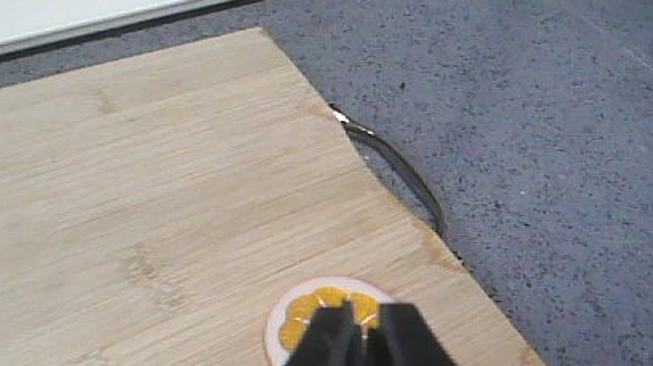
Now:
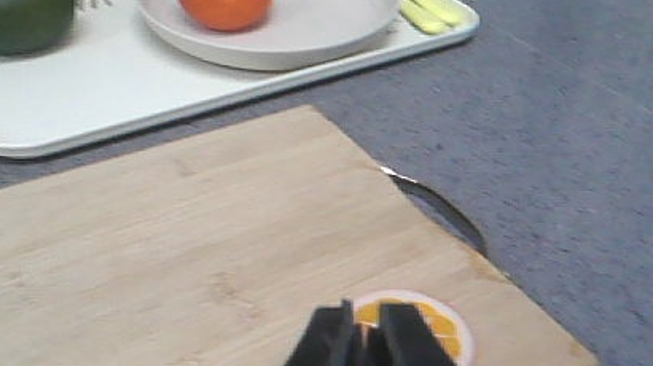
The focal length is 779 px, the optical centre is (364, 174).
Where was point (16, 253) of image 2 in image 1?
out of view
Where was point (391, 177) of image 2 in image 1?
[344, 127]
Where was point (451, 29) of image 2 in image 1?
out of view
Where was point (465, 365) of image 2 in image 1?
out of view
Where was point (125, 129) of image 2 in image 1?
[40, 42]
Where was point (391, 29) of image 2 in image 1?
out of view
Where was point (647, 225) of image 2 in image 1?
[618, 199]
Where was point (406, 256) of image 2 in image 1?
[352, 232]
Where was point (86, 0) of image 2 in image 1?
out of view
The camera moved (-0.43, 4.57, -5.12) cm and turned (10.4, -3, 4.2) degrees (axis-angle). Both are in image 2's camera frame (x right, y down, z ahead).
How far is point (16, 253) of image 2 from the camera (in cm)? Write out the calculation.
Match in image 1: out of view, so can't triangulate
Estimated depth ≈ 36.6 cm
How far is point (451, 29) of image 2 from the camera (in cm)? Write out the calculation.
Match in image 1: out of view, so can't triangulate
Estimated depth ≈ 61.5 cm
